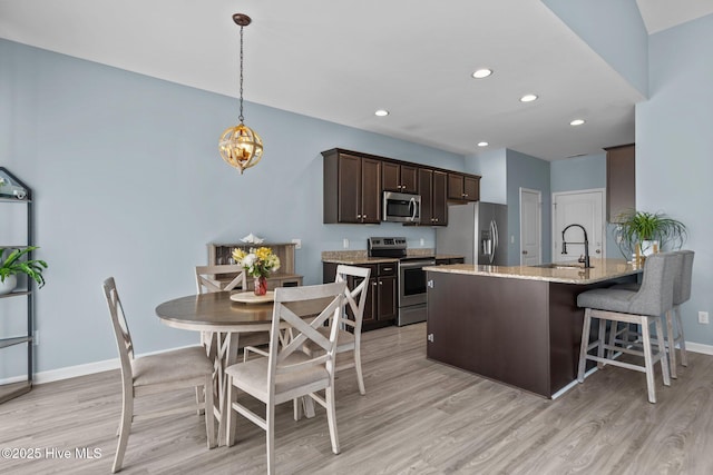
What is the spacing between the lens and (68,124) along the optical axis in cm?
316

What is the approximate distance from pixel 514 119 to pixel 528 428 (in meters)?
3.73

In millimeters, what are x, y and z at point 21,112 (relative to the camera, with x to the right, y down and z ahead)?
(-2680, -999, 2975)

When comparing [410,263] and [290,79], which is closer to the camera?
[290,79]

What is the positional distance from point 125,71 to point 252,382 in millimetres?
3170

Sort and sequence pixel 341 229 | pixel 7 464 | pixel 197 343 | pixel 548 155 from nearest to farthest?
1. pixel 7 464
2. pixel 197 343
3. pixel 341 229
4. pixel 548 155

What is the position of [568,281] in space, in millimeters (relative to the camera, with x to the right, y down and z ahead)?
(1431, 301, 2506)

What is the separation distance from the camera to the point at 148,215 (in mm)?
3551

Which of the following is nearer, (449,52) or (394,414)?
(394,414)

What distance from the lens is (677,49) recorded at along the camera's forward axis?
3.96 metres

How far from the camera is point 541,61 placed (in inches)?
124

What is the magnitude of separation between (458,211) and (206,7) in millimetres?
4504

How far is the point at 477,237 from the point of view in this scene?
5.68m

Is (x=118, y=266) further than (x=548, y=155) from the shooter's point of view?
No

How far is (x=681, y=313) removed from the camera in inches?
156

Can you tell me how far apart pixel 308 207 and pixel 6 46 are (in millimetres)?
3006

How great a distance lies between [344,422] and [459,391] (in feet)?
3.23

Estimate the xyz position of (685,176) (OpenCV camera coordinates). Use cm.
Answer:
(345, -64, 389)

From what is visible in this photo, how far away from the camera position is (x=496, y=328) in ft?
9.86

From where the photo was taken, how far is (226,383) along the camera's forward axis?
88.1 inches

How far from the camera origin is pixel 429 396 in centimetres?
277

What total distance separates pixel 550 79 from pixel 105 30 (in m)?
3.78

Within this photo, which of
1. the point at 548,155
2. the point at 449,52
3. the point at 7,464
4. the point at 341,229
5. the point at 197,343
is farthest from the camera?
the point at 548,155
